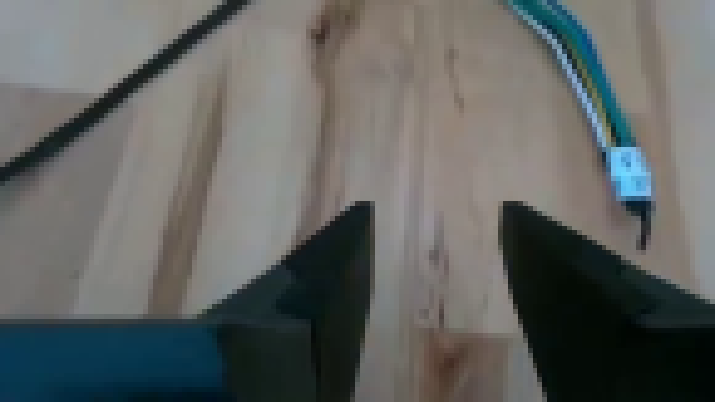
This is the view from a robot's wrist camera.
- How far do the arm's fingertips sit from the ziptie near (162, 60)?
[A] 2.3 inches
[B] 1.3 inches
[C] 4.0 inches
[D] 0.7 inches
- [C] 4.0 inches
